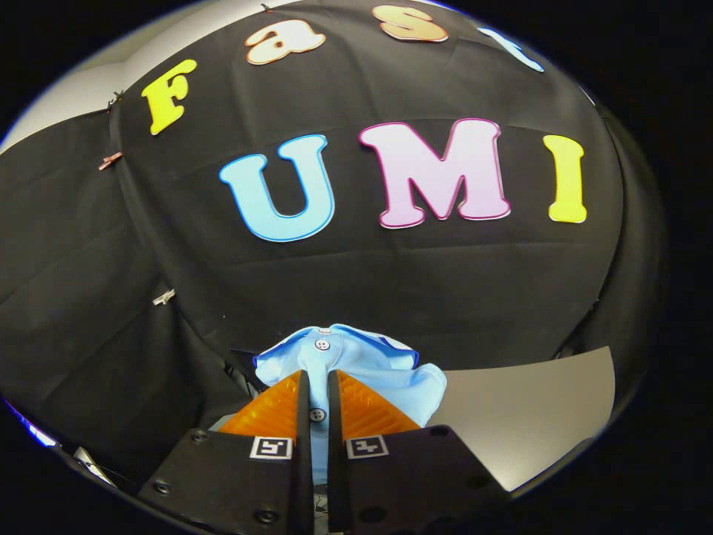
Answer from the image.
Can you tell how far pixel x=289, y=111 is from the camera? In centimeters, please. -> Approximately 49.2 centimeters.
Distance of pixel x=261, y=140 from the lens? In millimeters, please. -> I'd say 538 millimeters.
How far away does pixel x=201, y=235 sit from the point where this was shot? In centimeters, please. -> Roughly 70.8 centimeters.
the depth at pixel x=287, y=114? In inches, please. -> It's 19.6 inches away.
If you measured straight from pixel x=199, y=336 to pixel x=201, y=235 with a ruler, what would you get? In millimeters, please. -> roughly 537 millimeters
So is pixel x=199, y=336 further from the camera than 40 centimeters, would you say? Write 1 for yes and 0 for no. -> 1
